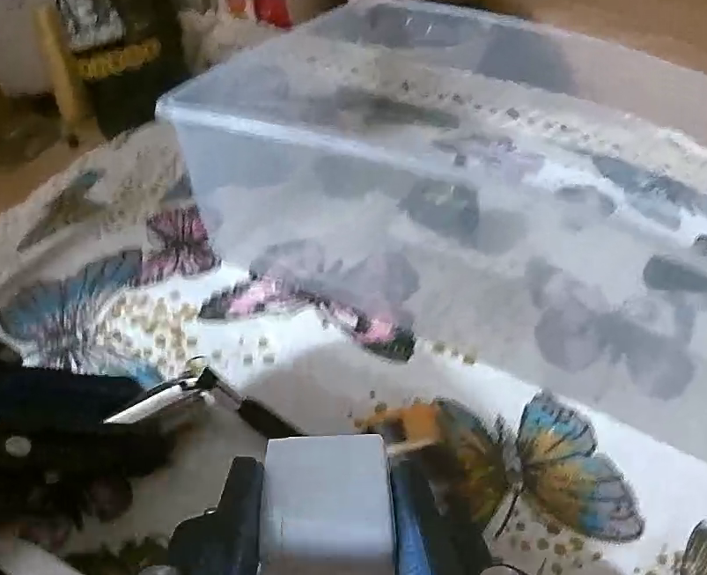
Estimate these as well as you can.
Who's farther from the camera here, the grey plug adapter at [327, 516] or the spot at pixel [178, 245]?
spot at pixel [178, 245]
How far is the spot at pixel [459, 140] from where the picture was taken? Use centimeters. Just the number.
29.1
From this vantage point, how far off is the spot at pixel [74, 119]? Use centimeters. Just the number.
36.9
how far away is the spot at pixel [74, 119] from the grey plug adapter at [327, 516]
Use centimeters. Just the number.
38.2
